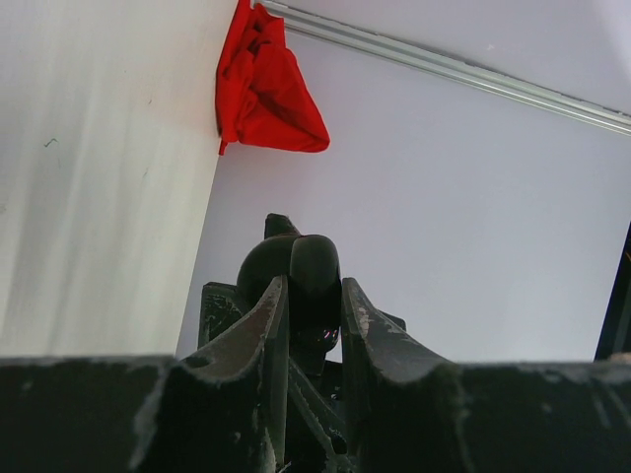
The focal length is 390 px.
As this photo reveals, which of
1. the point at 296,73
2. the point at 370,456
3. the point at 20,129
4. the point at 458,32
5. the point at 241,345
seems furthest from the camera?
the point at 458,32

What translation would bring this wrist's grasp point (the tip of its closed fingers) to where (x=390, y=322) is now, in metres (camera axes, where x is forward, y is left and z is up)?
(-0.049, -0.020, -0.004)

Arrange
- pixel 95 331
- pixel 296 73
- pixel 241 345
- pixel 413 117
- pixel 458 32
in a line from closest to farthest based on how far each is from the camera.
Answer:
pixel 241 345 → pixel 95 331 → pixel 296 73 → pixel 458 32 → pixel 413 117

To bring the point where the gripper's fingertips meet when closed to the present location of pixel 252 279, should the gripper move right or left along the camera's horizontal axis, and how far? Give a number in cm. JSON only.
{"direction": "left", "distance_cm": 2.6}

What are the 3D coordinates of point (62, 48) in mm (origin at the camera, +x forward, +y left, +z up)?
(165, 113, 81)

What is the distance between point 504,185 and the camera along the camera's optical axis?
2.685 ft

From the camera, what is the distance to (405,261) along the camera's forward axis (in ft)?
2.598

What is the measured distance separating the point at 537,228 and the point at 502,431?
92.7 centimetres

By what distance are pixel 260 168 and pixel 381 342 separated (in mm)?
682

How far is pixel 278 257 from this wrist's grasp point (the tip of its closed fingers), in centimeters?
2.2

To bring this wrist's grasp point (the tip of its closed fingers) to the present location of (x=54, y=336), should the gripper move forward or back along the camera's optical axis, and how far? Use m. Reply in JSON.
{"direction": "forward", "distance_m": 0.068}

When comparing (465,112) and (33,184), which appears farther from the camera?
(465,112)

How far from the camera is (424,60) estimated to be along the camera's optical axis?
2.512 ft

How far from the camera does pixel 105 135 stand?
22.5cm

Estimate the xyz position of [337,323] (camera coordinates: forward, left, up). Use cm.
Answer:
(9.9, -0.4, -2.3)

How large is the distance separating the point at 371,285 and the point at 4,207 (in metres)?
0.680

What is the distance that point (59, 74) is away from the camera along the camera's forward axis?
6.58 inches

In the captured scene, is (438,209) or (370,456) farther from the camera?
(438,209)

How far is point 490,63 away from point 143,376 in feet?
2.926

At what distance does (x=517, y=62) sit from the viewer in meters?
0.744

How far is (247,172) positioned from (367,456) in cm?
70.2

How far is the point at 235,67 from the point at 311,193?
11.77 inches

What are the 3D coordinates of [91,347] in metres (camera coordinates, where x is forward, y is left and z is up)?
(0.276, 0.167, -0.081)

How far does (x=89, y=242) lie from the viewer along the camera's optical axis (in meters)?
0.234

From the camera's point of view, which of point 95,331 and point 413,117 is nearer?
point 95,331

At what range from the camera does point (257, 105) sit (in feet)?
1.934

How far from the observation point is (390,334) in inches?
3.60
